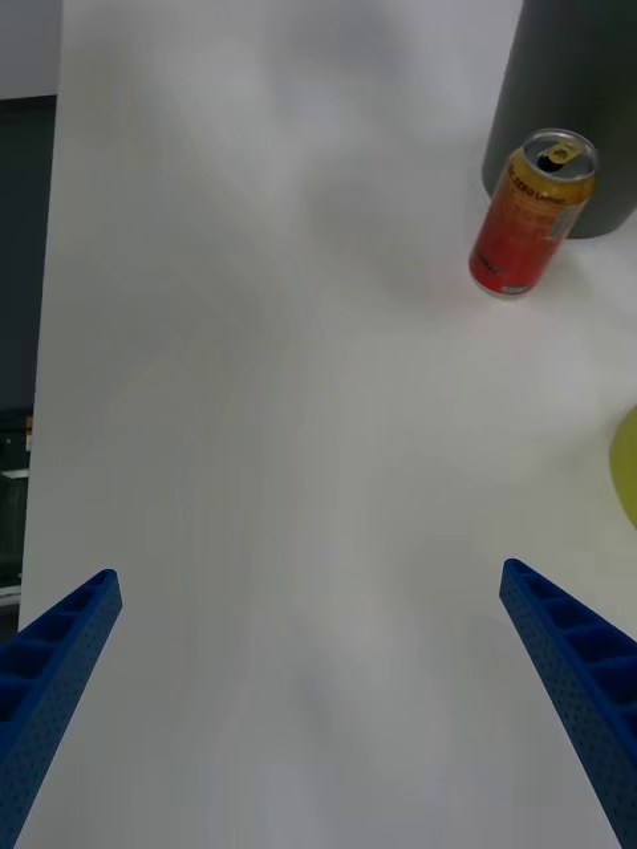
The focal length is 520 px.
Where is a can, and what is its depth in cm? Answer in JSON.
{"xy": [532, 214], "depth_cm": 37.9}
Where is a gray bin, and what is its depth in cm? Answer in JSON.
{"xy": [579, 93], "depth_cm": 38.7}
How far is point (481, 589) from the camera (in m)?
0.356
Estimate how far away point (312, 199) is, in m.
0.514
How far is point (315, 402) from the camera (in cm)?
41.5
